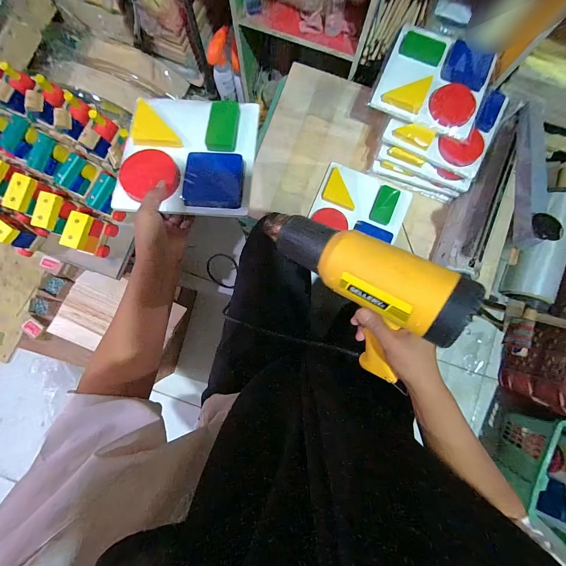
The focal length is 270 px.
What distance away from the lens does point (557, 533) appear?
657 millimetres

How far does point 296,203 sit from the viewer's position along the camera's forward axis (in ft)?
2.076

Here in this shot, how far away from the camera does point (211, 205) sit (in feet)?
1.282

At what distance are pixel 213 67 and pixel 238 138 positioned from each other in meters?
0.594

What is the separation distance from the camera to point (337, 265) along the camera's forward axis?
0.277 meters

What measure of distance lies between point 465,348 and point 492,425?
0.255m

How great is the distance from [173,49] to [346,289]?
1053mm

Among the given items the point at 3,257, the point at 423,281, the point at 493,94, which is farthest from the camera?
the point at 3,257

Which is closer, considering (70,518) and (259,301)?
(70,518)

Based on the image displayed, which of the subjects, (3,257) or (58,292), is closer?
(58,292)

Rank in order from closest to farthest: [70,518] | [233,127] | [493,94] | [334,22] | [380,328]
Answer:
[70,518] → [380,328] → [233,127] → [493,94] → [334,22]

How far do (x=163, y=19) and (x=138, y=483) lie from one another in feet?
3.606

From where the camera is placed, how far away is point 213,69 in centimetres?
82.6

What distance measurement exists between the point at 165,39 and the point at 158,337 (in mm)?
1003

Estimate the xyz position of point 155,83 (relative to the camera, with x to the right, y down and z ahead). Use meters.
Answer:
(-0.421, -0.658, 0.889)

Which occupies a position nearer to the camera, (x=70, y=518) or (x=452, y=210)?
(x=70, y=518)

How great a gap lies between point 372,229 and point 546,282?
48.6 centimetres

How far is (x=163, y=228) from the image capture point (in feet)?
1.197

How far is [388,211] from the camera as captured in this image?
60.7 centimetres

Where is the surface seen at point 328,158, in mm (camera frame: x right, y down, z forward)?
(108, -292, 635)

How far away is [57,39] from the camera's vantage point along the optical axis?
0.882m

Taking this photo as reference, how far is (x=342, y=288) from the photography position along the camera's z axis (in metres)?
0.285

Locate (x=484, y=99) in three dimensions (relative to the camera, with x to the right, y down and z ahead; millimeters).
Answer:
(407, -371, 545)
